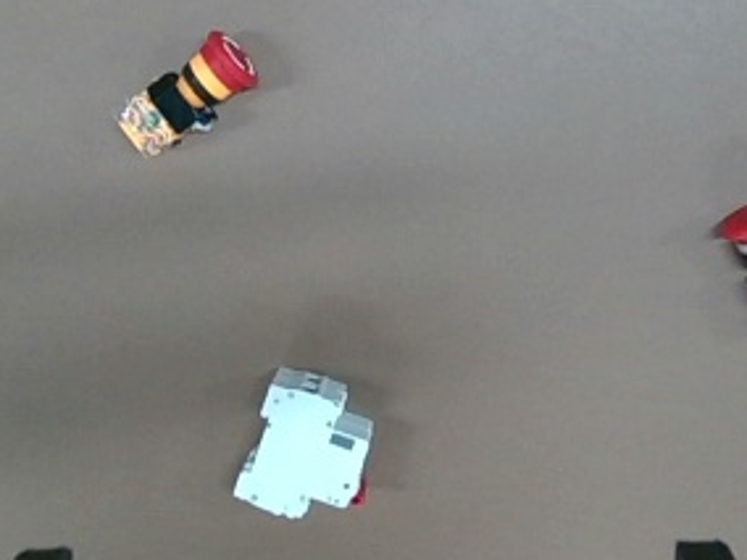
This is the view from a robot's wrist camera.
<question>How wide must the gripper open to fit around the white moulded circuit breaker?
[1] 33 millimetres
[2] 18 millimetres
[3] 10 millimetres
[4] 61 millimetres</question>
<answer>[4] 61 millimetres</answer>
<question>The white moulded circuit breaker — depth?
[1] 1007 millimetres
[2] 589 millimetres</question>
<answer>[2] 589 millimetres</answer>
